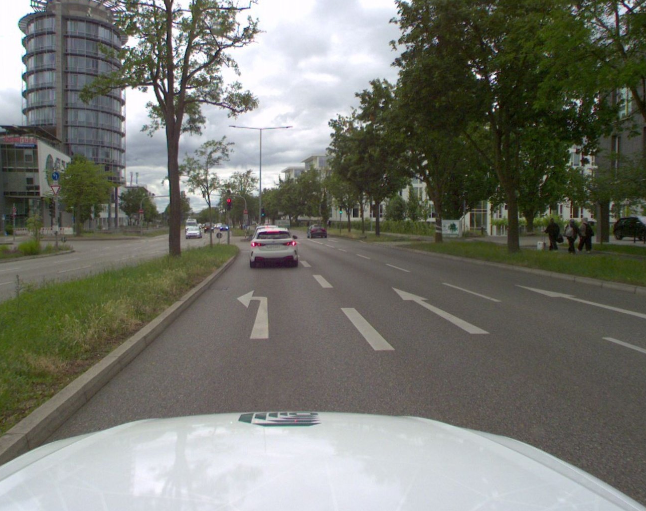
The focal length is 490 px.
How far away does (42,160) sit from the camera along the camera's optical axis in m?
71.0

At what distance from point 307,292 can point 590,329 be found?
18.0 feet

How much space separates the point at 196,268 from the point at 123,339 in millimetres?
8599

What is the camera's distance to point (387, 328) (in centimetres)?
735

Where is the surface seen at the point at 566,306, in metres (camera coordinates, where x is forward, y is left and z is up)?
(9.17, -4.23, -0.86)

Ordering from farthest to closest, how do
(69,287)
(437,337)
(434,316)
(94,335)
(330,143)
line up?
(330,143) → (69,287) → (434,316) → (437,337) → (94,335)

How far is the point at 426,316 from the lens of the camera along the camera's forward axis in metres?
8.26

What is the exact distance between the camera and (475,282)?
41.9 ft

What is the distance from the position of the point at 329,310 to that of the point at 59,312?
14.3 ft

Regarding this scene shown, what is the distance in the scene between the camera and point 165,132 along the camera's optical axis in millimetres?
16601

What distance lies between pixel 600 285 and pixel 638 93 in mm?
4723

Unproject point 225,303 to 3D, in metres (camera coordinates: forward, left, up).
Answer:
(9.57, 1.97, -0.93)

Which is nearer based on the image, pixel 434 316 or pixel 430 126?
pixel 434 316

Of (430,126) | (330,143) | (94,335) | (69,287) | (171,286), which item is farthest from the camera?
(330,143)

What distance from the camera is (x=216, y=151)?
25835 mm

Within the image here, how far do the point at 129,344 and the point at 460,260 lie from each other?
15.9 meters

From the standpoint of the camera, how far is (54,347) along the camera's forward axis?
5.17 meters

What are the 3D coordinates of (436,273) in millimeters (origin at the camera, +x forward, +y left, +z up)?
(14966, -3295, -508)

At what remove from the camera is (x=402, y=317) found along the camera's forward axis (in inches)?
319

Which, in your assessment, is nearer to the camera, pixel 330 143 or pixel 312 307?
pixel 312 307

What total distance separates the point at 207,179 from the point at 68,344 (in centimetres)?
2074

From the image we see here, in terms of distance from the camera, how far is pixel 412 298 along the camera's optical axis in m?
10.0

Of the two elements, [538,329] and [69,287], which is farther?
[69,287]
